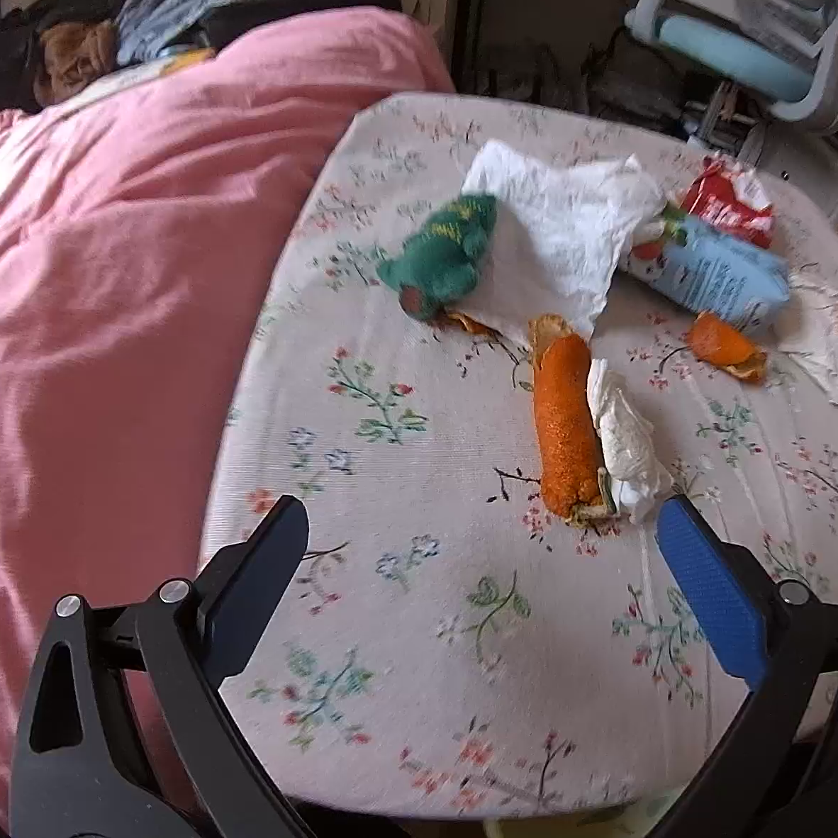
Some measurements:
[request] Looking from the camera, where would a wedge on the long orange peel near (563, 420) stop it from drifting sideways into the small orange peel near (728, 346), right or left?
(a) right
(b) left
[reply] (a)
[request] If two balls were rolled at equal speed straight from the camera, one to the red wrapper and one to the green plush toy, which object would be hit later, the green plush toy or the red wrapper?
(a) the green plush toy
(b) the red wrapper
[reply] (b)
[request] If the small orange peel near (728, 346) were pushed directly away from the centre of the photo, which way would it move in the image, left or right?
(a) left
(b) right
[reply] (b)
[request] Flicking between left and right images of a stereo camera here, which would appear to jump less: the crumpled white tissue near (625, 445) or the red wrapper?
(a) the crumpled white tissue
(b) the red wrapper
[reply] (b)
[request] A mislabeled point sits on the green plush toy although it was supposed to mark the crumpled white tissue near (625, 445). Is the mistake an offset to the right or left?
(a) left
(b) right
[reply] (a)
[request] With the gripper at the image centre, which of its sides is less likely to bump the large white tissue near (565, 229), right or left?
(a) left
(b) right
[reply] (a)
